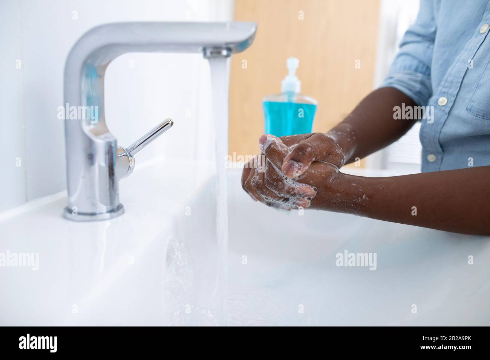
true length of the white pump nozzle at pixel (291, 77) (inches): 2.2
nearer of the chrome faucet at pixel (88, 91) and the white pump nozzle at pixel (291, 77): chrome faucet
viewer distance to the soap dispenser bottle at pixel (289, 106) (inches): 33.3
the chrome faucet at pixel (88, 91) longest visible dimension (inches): 7.8
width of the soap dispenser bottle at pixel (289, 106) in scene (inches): 3.4
